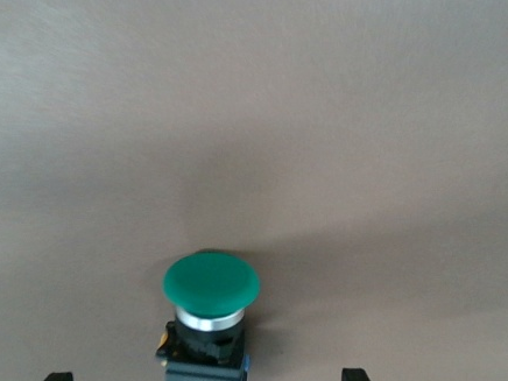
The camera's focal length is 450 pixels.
Query: I want to know how far the green-capped button is from the camera. In inches, please. A rough figure will do. Digits only.
Result: 7
Query: Quick one: is the green-capped button under 2.5 inches wide?
Result: Yes.
